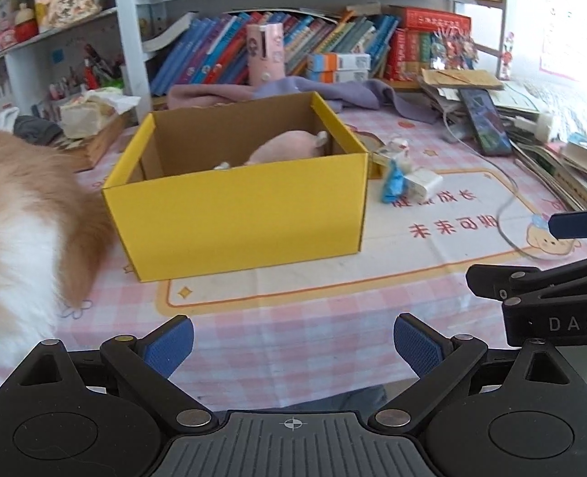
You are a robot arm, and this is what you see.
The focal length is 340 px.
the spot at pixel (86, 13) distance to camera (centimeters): 54
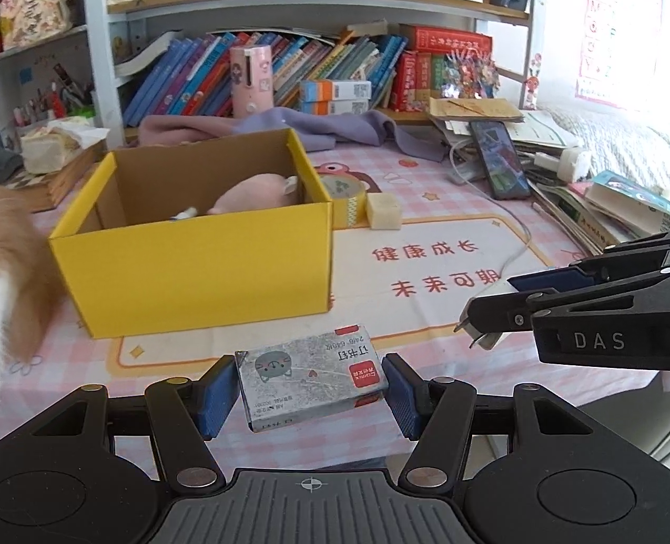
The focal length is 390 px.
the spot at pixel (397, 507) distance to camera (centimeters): 5
